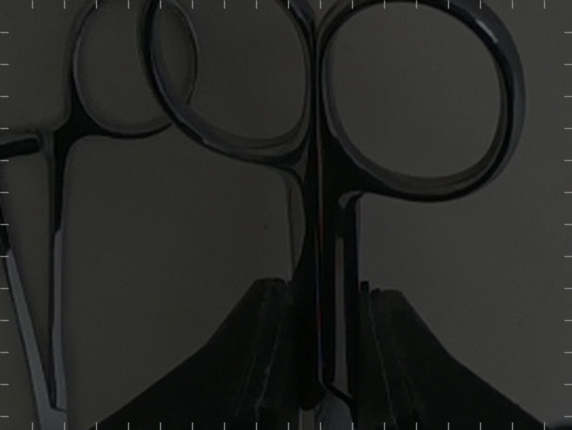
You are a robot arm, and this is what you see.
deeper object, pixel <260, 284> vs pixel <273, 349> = pixel <260, 284>
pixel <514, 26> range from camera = 18 cm
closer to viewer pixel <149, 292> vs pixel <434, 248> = pixel <149, 292>
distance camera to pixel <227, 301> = 18 cm
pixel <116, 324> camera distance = 17 cm
